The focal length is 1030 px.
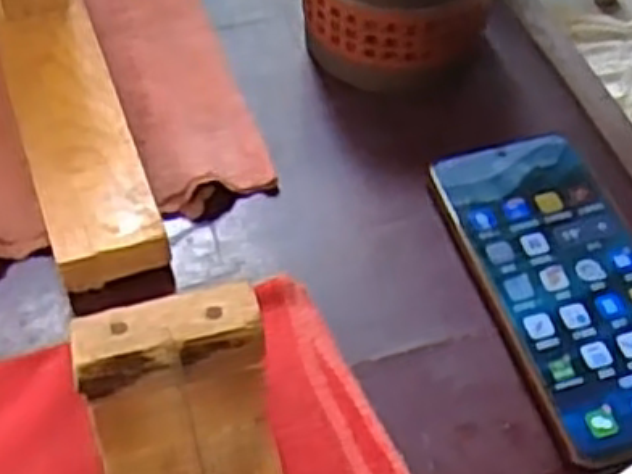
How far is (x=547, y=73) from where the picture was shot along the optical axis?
0.533 metres

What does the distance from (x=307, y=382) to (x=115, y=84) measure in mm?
188

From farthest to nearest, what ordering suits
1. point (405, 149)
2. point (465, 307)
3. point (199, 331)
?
point (405, 149) > point (465, 307) > point (199, 331)

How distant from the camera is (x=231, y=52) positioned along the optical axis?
54.3cm

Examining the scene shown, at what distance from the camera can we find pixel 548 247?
0.447 m

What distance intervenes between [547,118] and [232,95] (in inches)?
6.20

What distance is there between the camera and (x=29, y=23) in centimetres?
52.6

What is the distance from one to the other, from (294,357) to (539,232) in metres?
0.124

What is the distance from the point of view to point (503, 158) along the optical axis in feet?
1.568

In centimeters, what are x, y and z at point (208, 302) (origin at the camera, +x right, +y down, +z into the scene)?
(-3.5, 2.1, 34.1)

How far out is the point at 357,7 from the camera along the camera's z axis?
0.488 meters

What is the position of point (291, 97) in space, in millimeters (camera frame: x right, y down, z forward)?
(-13, -71, 528)

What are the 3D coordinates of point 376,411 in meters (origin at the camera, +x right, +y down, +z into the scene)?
(0.024, 0.068, 0.402)

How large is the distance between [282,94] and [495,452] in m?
0.222

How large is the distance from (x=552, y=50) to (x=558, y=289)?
0.581 feet

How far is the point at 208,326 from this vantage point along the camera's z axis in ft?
1.097

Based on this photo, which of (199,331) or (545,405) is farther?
(545,405)

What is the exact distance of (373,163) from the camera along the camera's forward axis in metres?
0.498

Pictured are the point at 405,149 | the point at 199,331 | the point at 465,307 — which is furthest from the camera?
the point at 405,149

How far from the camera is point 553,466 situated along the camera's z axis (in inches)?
15.55

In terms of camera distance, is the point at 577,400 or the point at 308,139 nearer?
the point at 577,400

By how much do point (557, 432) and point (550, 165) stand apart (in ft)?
0.453

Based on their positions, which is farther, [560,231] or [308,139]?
[308,139]
